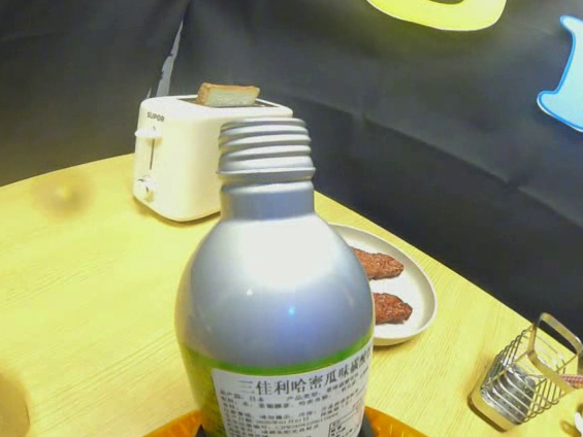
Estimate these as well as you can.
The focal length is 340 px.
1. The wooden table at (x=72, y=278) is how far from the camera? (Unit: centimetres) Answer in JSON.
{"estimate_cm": 31.1}
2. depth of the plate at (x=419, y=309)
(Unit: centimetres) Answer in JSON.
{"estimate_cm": 32.5}
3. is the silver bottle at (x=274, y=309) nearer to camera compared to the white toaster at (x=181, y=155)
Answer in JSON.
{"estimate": true}
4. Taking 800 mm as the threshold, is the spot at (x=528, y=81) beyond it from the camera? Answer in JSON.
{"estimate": false}
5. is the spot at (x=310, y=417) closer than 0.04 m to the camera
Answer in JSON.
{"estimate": false}
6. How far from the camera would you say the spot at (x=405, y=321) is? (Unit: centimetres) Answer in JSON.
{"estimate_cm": 30.8}
